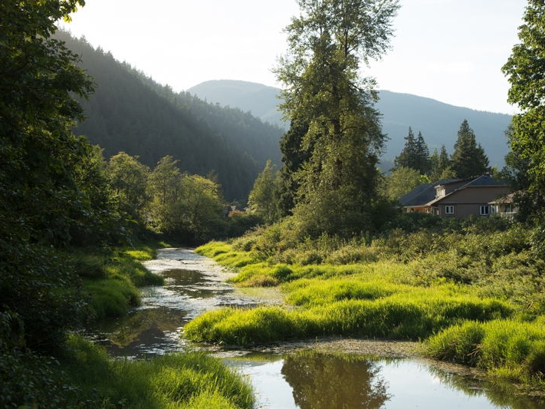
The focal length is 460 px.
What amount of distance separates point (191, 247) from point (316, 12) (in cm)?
4214

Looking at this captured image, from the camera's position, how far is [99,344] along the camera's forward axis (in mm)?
10832

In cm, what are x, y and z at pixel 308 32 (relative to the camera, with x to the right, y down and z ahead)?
(269, -1277, 3444)

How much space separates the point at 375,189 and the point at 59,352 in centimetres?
3128

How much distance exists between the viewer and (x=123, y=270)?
21238 millimetres

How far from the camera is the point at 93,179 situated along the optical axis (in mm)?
25830

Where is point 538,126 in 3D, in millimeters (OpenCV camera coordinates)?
(9562, -2811, 16400)

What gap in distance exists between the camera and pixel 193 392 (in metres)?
7.44

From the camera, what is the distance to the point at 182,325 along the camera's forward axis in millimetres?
13181

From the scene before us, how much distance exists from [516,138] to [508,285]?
391 inches

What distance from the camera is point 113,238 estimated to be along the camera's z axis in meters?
6.70

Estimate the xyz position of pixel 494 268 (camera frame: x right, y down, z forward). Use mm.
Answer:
(7867, 2258, 16246)

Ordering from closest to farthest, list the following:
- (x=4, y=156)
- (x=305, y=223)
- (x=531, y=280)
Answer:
(x=4, y=156)
(x=531, y=280)
(x=305, y=223)

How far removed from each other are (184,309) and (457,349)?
29.3 feet

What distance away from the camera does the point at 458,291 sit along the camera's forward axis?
1536 cm

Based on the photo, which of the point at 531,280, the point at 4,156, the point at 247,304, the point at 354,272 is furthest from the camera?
the point at 354,272

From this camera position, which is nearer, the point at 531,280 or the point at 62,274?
the point at 62,274

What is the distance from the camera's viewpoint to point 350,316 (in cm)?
1293

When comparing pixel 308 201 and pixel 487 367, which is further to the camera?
pixel 308 201

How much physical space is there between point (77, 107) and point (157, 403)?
4.54 metres

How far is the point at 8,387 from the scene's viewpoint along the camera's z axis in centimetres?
369

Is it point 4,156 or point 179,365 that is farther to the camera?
point 179,365

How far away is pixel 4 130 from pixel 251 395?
17.8 feet
